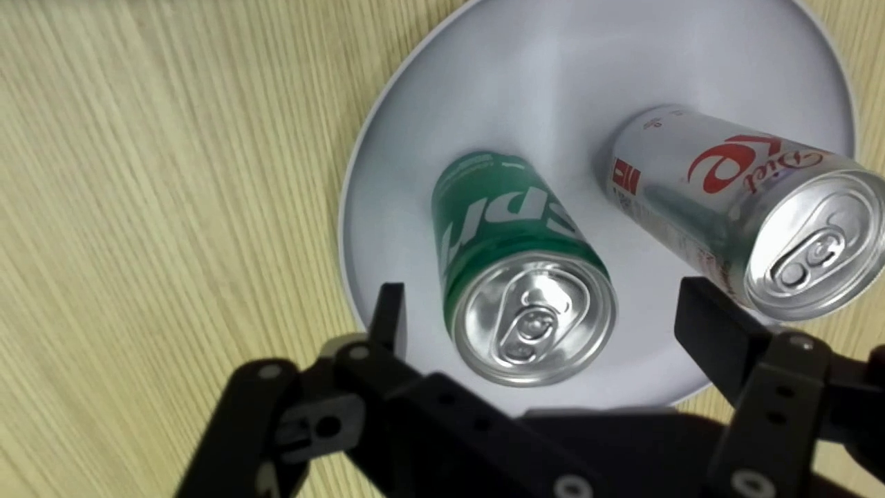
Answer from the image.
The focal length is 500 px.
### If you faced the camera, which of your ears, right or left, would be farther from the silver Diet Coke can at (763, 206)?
right

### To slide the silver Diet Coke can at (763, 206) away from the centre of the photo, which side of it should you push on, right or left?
left

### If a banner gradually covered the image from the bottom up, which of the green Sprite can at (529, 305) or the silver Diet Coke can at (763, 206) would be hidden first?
the green Sprite can

